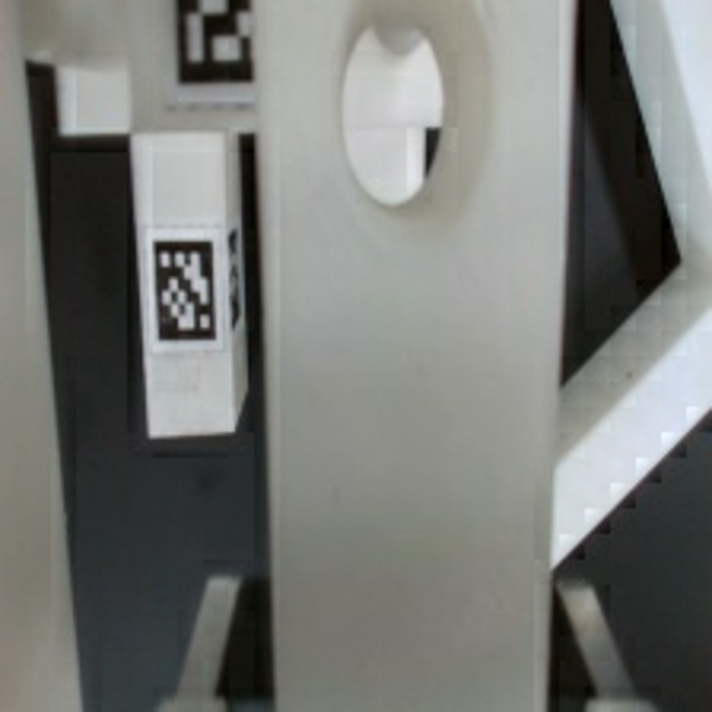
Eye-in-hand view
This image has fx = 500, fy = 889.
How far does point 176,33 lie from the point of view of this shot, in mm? Depth: 99 millimetres.
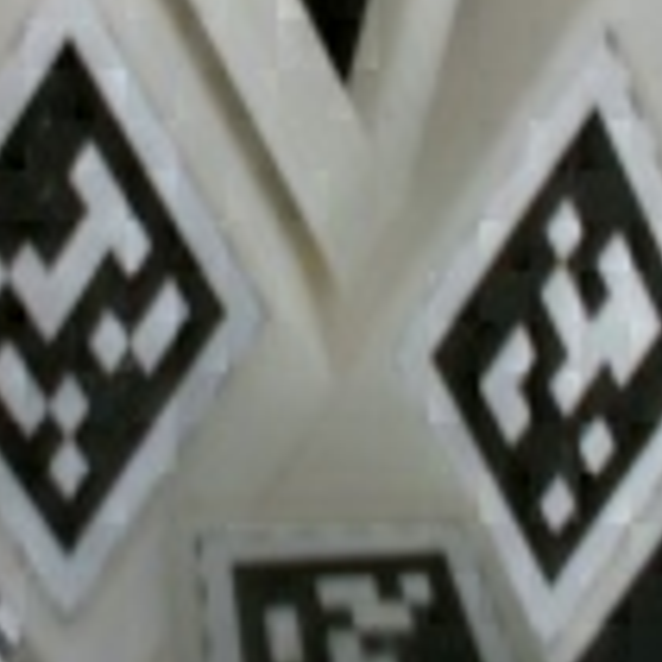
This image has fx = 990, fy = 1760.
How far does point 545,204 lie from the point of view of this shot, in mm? Depth: 100 millimetres.
